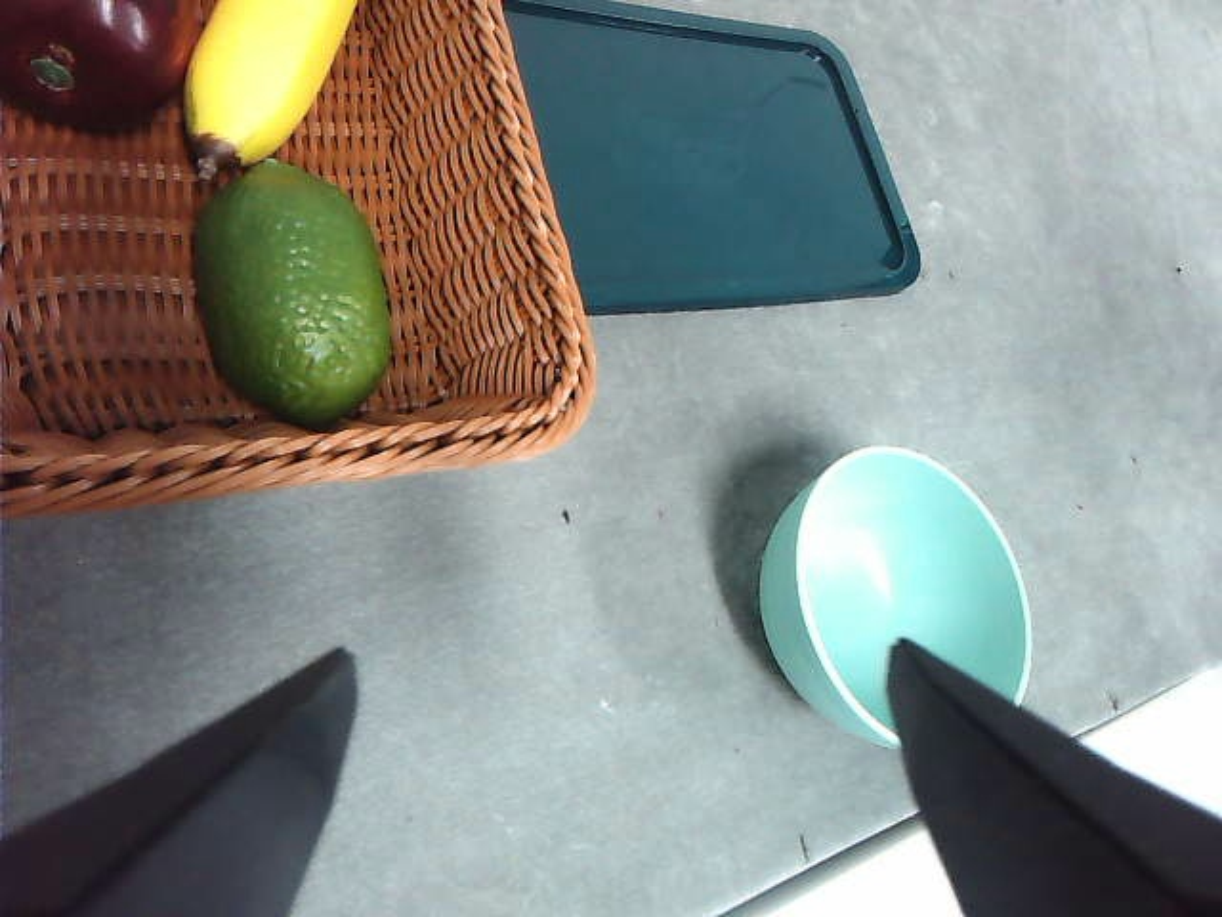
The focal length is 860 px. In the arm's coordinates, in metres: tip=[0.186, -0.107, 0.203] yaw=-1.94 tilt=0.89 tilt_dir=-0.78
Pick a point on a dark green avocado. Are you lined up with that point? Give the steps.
Dark green avocado: at (293, 291)
Spot straight below the gripper: (368, 780)
Error right in the image ≈ -0.051 m
Error up in the image ≈ 0.125 m
Image right, in the arm's axes = (cos(yaw), sin(yaw)) = (cos(-1.94), sin(-1.94)) = (-0.361, -0.933)
Image up, in the arm's axes = (-sin(yaw), cos(yaw)) = (0.933, -0.361)
Move = error right * image right + error up * image up = -0.051 * (-0.361, -0.933) + 0.125 * (0.933, -0.361) = (0.135, 0.002) m
New position = tip + move = (0.186, -0.107) + (0.135, 0.002) = (0.321, -0.105) m
Length of the move = sqrt(0.135^2 + 0.002^2) = 0.135 m
Lined up (within 0.02 m)? 0.135 >= 0.02, so no
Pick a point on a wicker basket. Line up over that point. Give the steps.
Wicker basket: at (501, 287)
Spot straight below the gripper: (368, 780)
Error right in the image ≈ 0.016 m
Error up in the image ≈ 0.161 m
Image right, in the arm's axes = (cos(yaw), sin(yaw)) = (cos(-1.94), sin(-1.94)) = (-0.361, -0.933)
Image up, in the arm's axes = (-sin(yaw), cos(yaw)) = (0.933, -0.361)
Move = error right * image right + error up * image up = 0.016 * (-0.361, -0.933) + 0.161 * (0.933, -0.361) = (0.144, -0.073) m
New position = tip + move = (0.186, -0.107) + (0.144, -0.073) = (0.330, -0.180) m
Length of the move = sqrt(0.144^2 + (-0.073)^2) = 0.161 m
Lined up before moving (within 0.02 m)? 0.161 >= 0.02, so no
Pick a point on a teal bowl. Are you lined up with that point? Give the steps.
Teal bowl: at (898, 595)
Spot straight below the gripper: (368, 780)
Error right in the image ≈ 0.235 m
Error up in the image ≈ 0.091 m
Image right, in the arm's axes = (cos(yaw), sin(yaw)) = (cos(-1.94), sin(-1.94)) = (-0.361, -0.933)
Image up, in the arm's axes = (-sin(yaw), cos(yaw)) = (0.933, -0.361)
Move = error right * image right + error up * image up = 0.235 * (-0.361, -0.933) + 0.091 * (0.933, -0.361) = (0.000, -0.252) m
New position = tip + move = (0.186, -0.107) + (0.000, -0.252) = (0.186, -0.359) m
Length of the move = sqrt(0.000^2 + (-0.252)^2) = 0.252 m
Lined up (within 0.02 m)? 0.252 >= 0.02, so no
